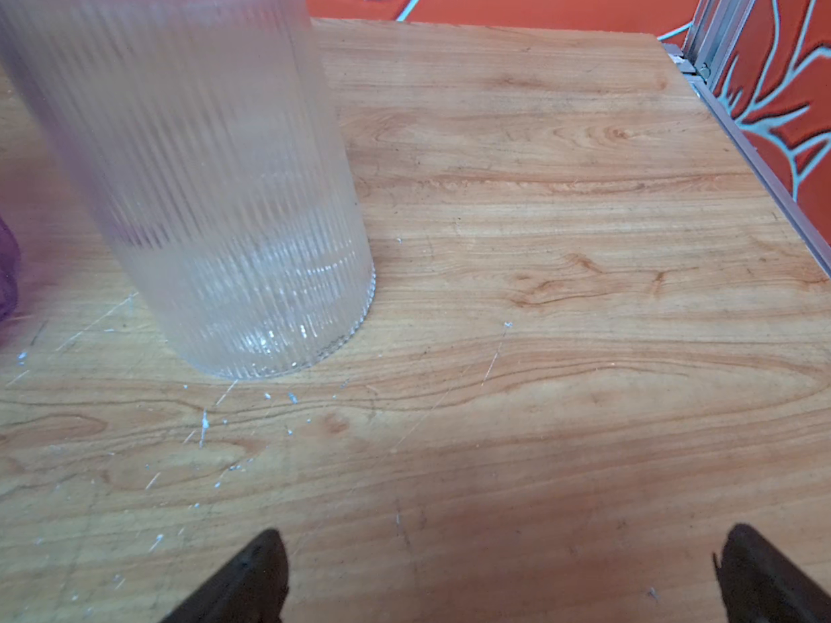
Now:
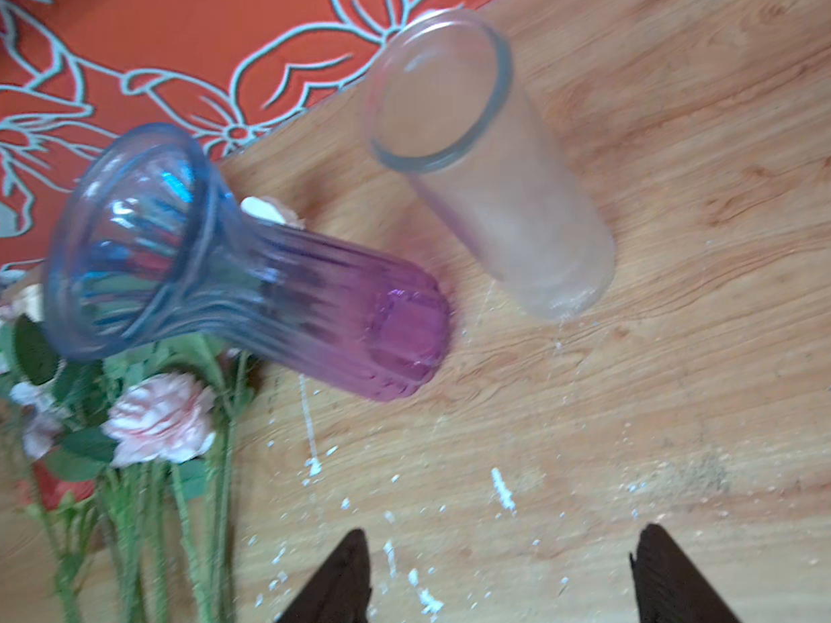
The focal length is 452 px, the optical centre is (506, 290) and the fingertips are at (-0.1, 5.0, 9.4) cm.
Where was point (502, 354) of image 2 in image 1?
[76, 416]
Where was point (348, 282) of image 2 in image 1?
out of view
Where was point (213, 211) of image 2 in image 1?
out of view
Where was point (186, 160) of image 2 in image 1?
out of view
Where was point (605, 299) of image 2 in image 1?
[329, 363]
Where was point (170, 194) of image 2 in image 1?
out of view
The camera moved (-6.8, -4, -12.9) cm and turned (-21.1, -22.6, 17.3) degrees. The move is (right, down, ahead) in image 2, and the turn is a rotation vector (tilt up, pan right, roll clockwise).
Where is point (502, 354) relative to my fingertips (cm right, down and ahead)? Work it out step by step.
Match in image 1: (76, 416)
Lens distortion: small
With the camera's turn undone = (76, 416) rotated by (21.1, 22.6, -17.3) degrees = (363, 306)
Parallax in x = 363 - 502 = -139 px
Pixels from centre = 363 - 506 = -143 px
Depth = (focal length · move right - pixels from centre · move ahead) / parallax = (452 · (-6.8) - (-143) · (-12.9)) / (-139) = (-3073.6 - 1844.7) / (-139) = -4918.3 / (-139) = 35.4 cm
Right of the camera ≈ -0.2 cm
Down from the camera ≈ 4.6 cm
From the fingertips = (right, down, depth) - fingertips = (-0.2, 4.6, 35.4) - (-0.1, 5.0, 9.4) = (-0.1, -0.4, 26.0) cm
Between the fingers? no
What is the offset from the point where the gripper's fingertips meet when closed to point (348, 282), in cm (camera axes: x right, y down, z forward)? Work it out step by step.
Match in image 1: out of view, so can't triangulate
Estimated depth ≈ 29.5 cm
Right of the camera = (x - centre x) · depth / focal length = (348 - 506) · 29.5 / 452 = -10.3 cm
Down from the camera = (y - centre y) · depth / focal length = (282 - 290) · 29.5 / 452 = -0.5 cm
From the fingertips = (right, down, depth) - fingertips = (-10.3, -0.5, 29.5) - (-0.1, 5.0, 9.4) = (-10.2, -5.5, 20.1) cm
Between the fingers? no
